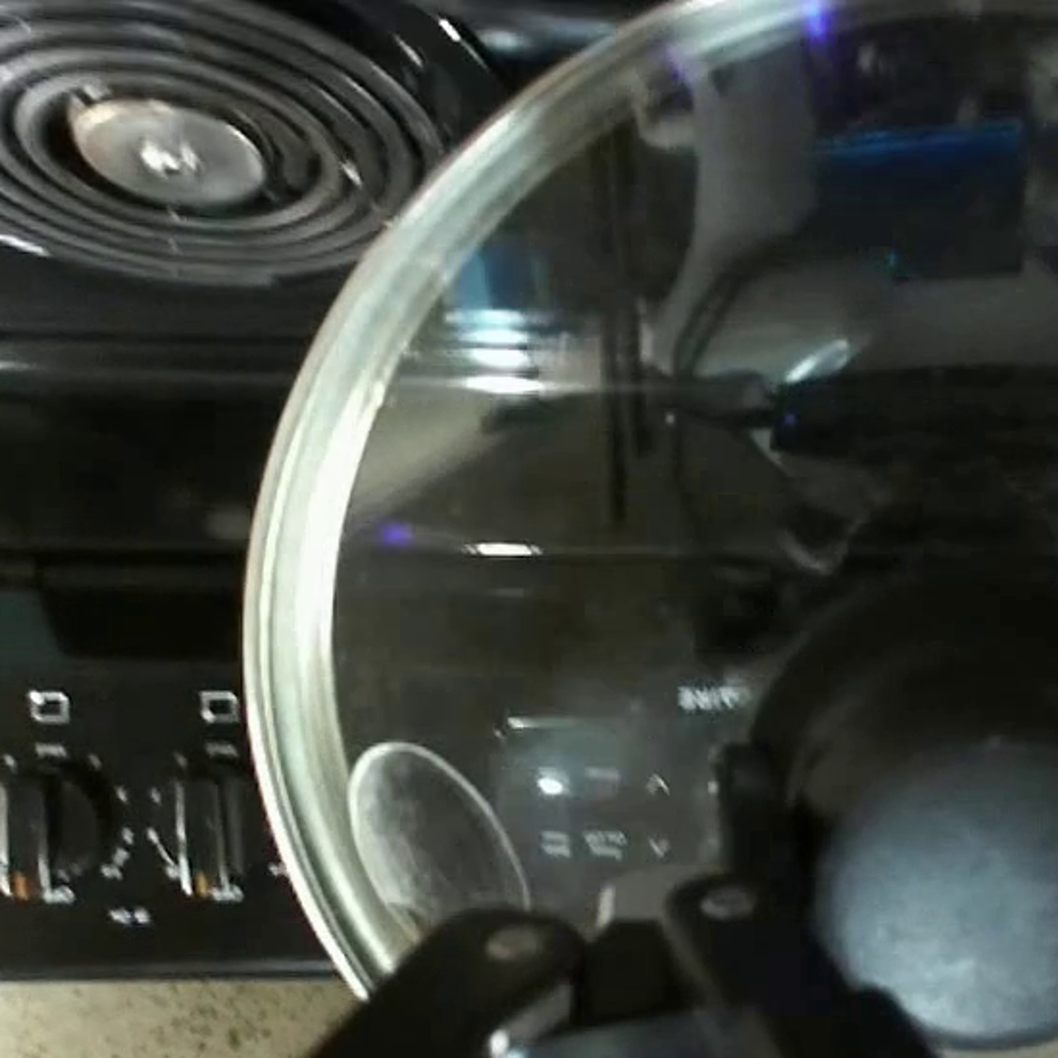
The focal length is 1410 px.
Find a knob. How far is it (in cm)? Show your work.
Position in the image: (45, 820)
Opposite edges: (45, 764), (45, 903)
Apparent size = 903 − 764 = 139 px
True size ≈ 6.1 cm
Depth = focal length × true size ÷ apparent size = 1410 × 6.1 ÷ 139 = 61.9 cm
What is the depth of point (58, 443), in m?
0.658
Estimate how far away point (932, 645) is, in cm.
15.5
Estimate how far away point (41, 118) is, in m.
0.462
